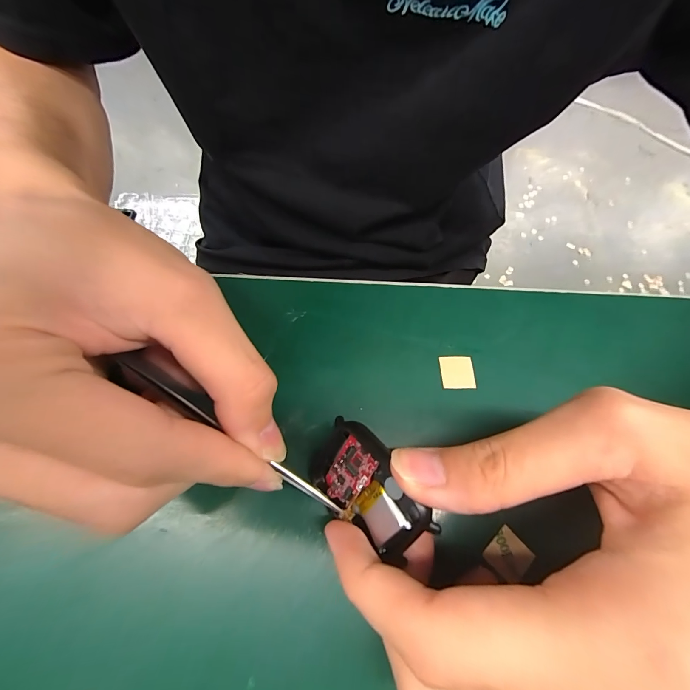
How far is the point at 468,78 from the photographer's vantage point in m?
0.221

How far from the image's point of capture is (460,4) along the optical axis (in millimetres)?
191

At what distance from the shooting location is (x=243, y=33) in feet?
0.750

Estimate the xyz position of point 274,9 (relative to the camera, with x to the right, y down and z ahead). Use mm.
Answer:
(-45, -214, 217)

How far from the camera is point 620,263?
3.687 ft

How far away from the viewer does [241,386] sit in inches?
4.26

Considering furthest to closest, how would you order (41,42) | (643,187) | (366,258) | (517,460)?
(643,187) → (366,258) → (41,42) → (517,460)

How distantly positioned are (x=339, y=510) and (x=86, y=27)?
351 mm

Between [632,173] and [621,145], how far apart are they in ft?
0.406

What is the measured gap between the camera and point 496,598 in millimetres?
80

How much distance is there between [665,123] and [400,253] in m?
1.485

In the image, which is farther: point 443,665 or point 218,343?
point 218,343

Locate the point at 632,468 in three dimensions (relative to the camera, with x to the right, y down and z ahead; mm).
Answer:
(77, 33, 92)

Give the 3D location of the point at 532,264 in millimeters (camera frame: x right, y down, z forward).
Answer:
(623, -268, 1131)

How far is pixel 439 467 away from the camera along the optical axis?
104 millimetres

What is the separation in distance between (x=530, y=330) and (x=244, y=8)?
26.3 centimetres

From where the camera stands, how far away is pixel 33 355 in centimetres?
7.8

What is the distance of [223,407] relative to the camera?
0.109 metres

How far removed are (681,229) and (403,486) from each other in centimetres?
167.1

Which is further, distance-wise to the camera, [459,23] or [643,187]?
[643,187]

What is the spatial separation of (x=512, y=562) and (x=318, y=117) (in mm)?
312

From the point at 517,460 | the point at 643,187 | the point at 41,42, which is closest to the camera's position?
the point at 517,460

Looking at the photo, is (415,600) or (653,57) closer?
(415,600)
